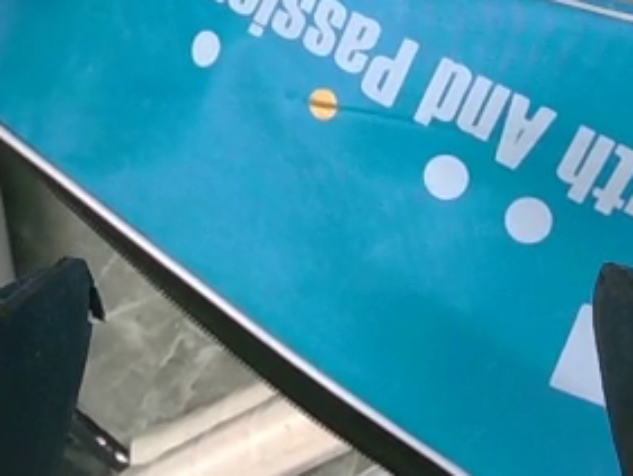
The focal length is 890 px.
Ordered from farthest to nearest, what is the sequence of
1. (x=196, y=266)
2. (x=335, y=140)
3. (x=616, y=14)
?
1. (x=196, y=266)
2. (x=335, y=140)
3. (x=616, y=14)

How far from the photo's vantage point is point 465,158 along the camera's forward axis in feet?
0.743

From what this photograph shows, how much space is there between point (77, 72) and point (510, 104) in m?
0.132

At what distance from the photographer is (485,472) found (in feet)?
0.798

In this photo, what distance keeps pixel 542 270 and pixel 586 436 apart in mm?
46

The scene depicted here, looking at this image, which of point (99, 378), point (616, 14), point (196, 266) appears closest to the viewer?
point (616, 14)

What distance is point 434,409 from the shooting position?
0.800 ft

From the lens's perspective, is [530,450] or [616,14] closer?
[616,14]

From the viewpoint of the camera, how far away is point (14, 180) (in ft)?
1.219

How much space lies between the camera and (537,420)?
235 mm

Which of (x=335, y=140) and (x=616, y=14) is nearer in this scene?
(x=616, y=14)

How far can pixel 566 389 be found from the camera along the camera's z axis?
0.231 metres

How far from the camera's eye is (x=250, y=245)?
0.253 meters

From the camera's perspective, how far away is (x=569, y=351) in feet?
0.750

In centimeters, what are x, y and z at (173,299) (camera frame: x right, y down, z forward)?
(-4.3, 1.8, 27.2)

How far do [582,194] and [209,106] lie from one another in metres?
0.105

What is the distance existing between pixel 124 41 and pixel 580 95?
13.4 centimetres

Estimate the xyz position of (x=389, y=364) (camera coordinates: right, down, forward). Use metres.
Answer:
(0.020, 0.035, 0.245)

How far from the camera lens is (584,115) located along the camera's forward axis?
0.213 m

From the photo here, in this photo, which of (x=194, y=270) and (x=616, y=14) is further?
(x=194, y=270)

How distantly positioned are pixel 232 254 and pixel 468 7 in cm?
9.6

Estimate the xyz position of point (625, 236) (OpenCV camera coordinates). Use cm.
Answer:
(7.8, 0.0, 21.8)
